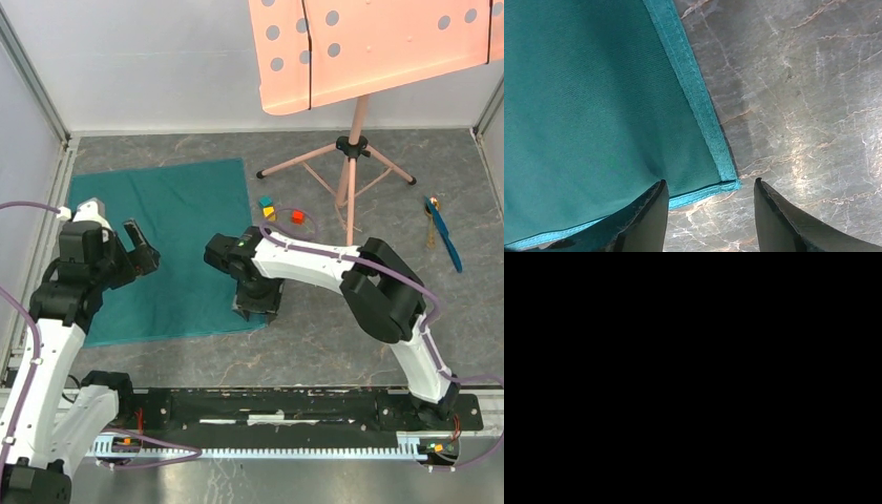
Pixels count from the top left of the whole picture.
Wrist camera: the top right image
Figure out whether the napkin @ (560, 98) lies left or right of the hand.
left
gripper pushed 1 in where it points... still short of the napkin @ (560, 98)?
no
